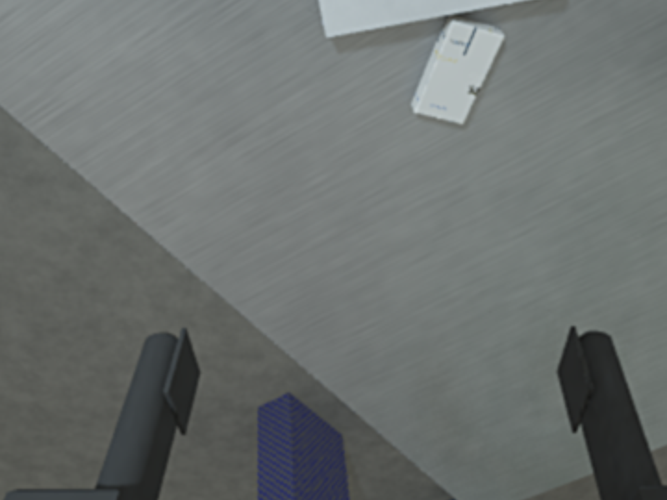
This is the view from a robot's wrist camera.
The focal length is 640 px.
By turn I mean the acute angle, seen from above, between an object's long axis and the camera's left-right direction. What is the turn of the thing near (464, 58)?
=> 74°.
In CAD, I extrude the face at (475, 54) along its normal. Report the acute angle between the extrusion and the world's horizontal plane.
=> 90°.
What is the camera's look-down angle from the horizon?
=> 48°.
